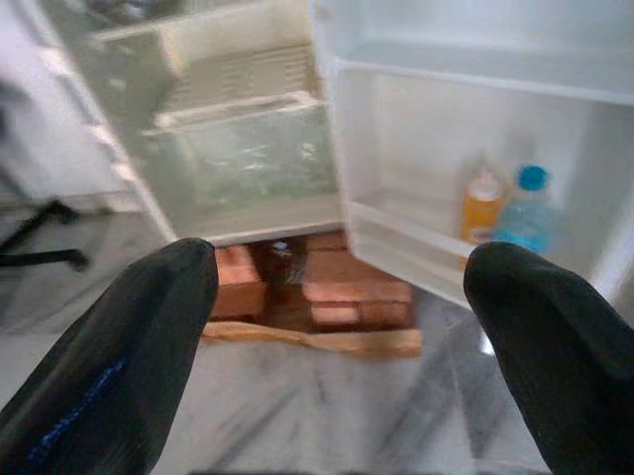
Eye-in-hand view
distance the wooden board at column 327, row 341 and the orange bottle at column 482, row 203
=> 48.1 centimeters.
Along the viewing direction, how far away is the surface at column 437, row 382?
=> 79.7 centimeters.
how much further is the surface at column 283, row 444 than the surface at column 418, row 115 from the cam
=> 24.4 centimeters.
